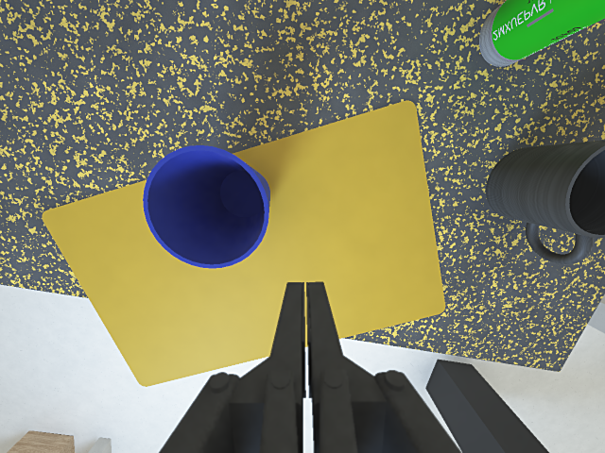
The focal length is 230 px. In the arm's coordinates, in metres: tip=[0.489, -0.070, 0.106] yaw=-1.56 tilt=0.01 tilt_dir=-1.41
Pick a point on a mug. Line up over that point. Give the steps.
Mug: pixel (546, 192)
Going straight down, the gripper lands at: (302, 226)
Offset right in the image: about 0.208 m
Offset up in the image: about 0.041 m
Image right, in the arm's axes = (cos(yaw), sin(yaw)) = (cos(-1.56), sin(-1.56)) = (0.011, -1.000)
Image up, in the arm's axes = (-sin(yaw), cos(yaw)) = (1.000, 0.011)
Move = offset right * image right + offset up * image up = 0.208 * (0.011, -1.000) + 0.041 * (1.000, 0.011) = (0.043, -0.208) m
New position = tip + move = (0.489, -0.070) + (0.043, -0.208) = (0.532, -0.278) m
Distance to move = sqrt(0.043^2 + (-0.208)^2) = 0.212 m
Lined up before the move (within 0.02 m)? 0.212 >= 0.02, so no
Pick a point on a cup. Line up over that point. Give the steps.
Cup: pixel (206, 206)
Going straight down, the gripper lands at: (302, 226)
Offset right in the image: about -0.092 m
Offset up in the image: about 0.032 m
Image right, in the arm's axes = (cos(yaw), sin(yaw)) = (cos(-1.56), sin(-1.56)) = (0.011, -1.000)
Image up, in the arm's axes = (-sin(yaw), cos(yaw)) = (1.000, 0.011)
Move = offset right * image right + offset up * image up = -0.092 * (0.011, -1.000) + 0.032 * (1.000, 0.011) = (0.031, 0.092) m
New position = tip + move = (0.489, -0.070) + (0.031, 0.092) = (0.520, 0.022) m
Distance to move = sqrt(0.031^2 + 0.092^2) = 0.097 m
Lined up before the move (within 0.02 m)? 0.097 >= 0.02, so no
